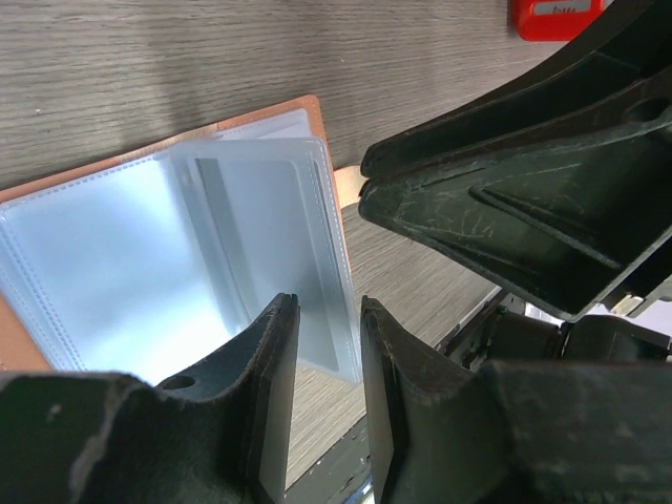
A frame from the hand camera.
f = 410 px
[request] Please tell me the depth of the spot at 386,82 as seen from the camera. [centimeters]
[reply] 24.0 centimeters
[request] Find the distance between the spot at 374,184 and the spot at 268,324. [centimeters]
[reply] 5.4 centimeters
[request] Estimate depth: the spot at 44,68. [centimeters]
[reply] 12.1 centimeters
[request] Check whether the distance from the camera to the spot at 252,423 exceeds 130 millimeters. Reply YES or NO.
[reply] NO
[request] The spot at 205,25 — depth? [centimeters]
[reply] 15.4 centimeters
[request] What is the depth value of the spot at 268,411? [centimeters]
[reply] 8.2 centimeters
